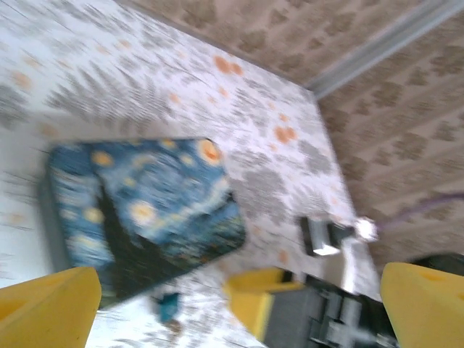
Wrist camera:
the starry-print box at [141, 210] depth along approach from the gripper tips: 0.130 m
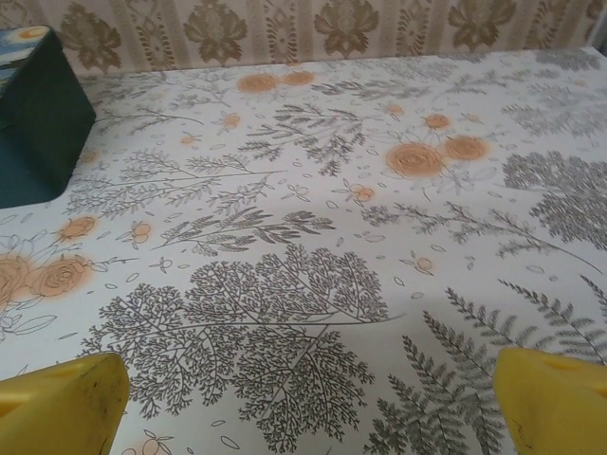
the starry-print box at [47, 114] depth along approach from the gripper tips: 0.201 m
